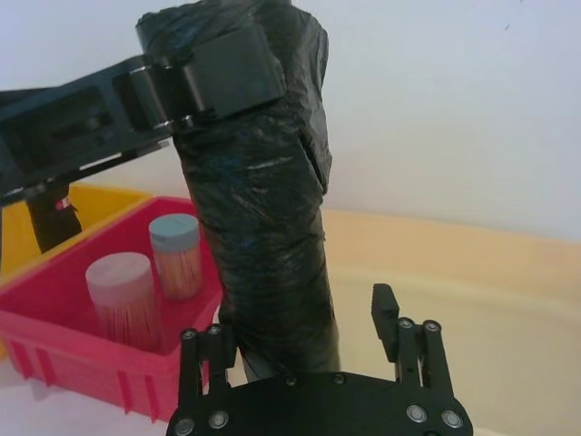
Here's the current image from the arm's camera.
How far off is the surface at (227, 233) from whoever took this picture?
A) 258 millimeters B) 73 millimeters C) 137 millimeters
C

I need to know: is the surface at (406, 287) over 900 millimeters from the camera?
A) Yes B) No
B

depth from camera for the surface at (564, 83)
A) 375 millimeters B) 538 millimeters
A

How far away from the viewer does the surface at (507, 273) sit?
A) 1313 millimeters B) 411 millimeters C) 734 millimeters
B

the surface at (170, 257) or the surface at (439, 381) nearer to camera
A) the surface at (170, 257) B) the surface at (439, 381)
B

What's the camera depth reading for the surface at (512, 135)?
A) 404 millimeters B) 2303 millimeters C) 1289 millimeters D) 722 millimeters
A

